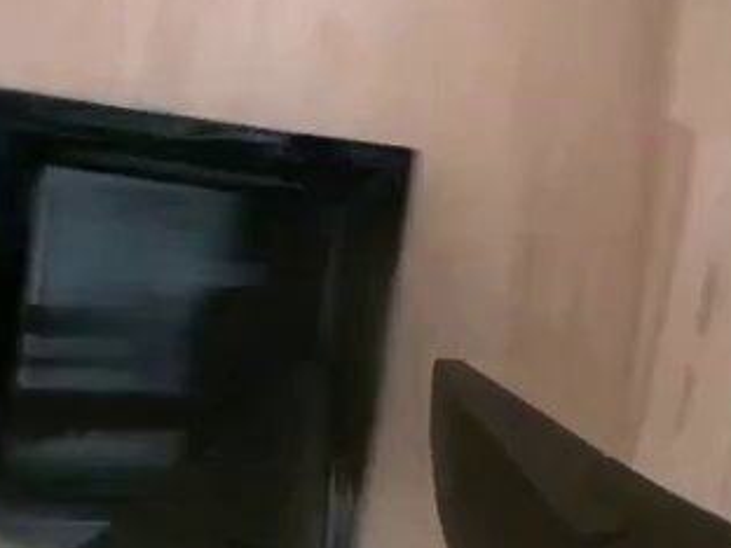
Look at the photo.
Of the two, the point at <254, 434> and the point at <291, 73>, the farther is the point at <291, 73>.
From where the picture was taken, the point at <200, 10> is about 117 mm away.
The 3D distance between the point at <254, 434> and the point at <291, 73> comes to 62 mm.
Checking the point at <626, 380> against the point at <547, 509>, the one with less depth is the point at <547, 509>.
The distance between the lens and the point at <537, 305> is 121 mm.
The distance from the camera to the point at <55, 223> is 109 mm.
The distance from the point at <200, 10> to the point at <547, 509> is 89 mm.
